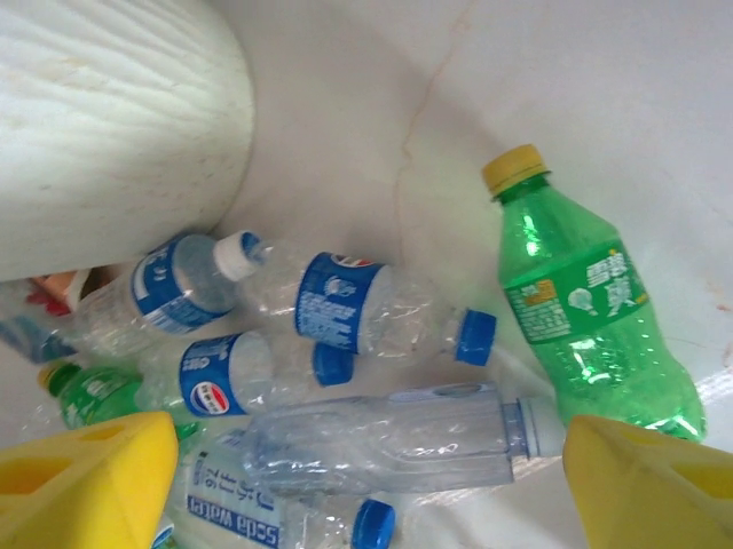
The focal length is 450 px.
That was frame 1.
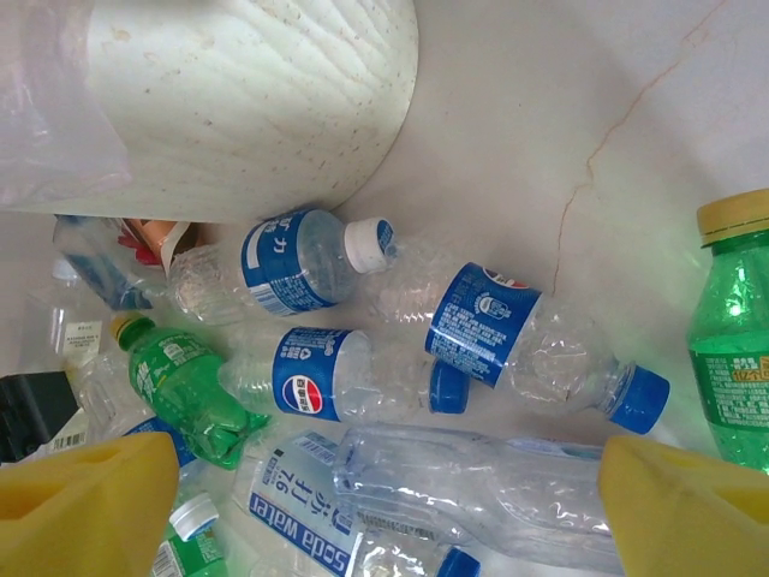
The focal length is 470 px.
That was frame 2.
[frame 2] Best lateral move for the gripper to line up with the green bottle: left.
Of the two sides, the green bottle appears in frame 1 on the right.
